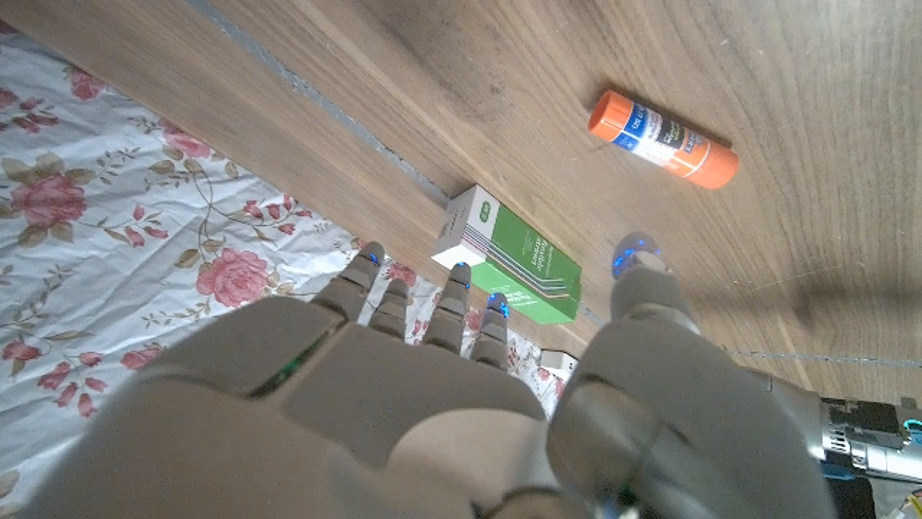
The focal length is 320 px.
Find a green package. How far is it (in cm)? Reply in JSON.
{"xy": [522, 255], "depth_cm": 37.6}
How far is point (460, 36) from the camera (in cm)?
22.2
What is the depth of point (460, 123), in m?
0.287
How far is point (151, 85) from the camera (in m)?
0.373
